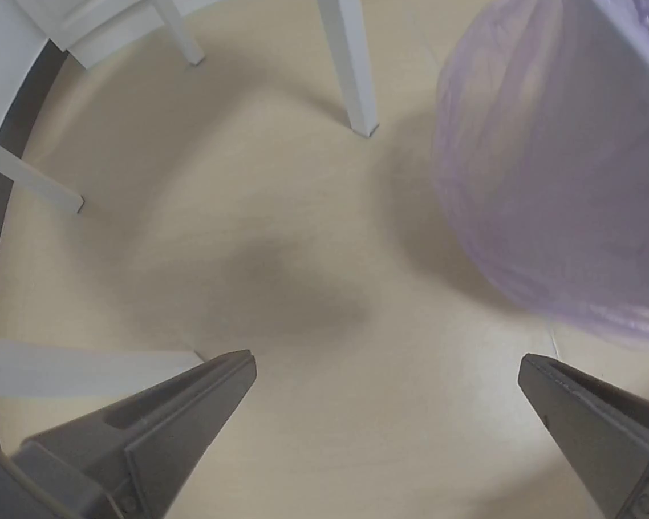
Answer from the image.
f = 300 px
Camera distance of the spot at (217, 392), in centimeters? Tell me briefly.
Relative to the camera, the spot at (217, 392) sits at a depth of 8.4 centimeters.
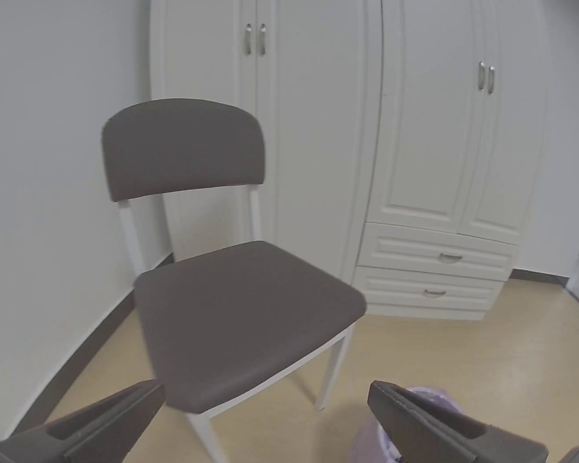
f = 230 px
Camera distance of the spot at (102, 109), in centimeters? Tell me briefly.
Relative to the camera, the spot at (102, 109) sits at a depth of 68.0 centimeters.
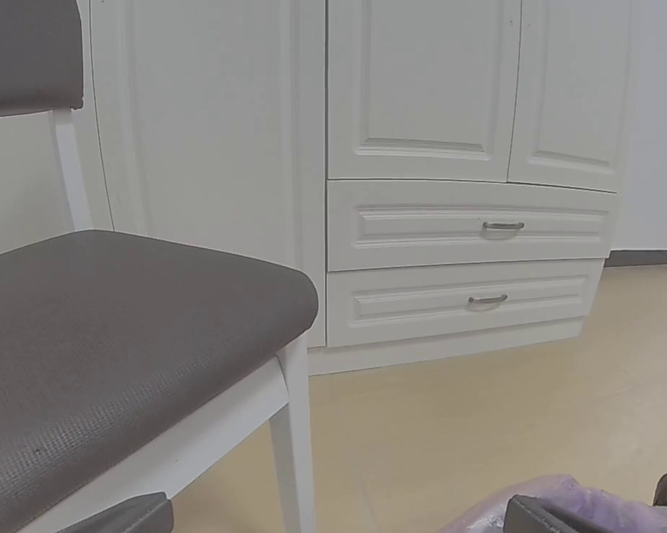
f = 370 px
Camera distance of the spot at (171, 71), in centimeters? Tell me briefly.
Relative to the camera, the spot at (171, 71) sits at a depth of 57.1 centimeters.
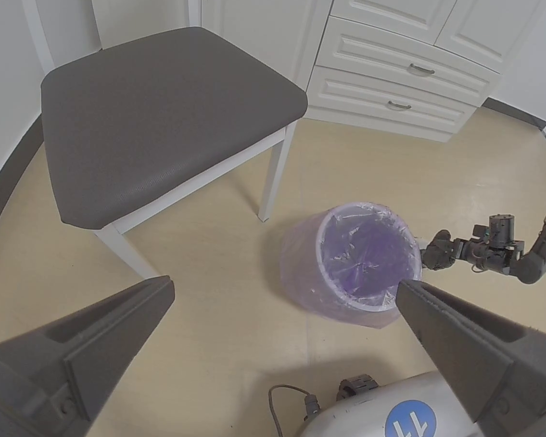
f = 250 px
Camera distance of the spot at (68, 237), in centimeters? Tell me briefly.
Relative to the camera, the spot at (68, 237) sits at a depth of 61.7 centimeters.
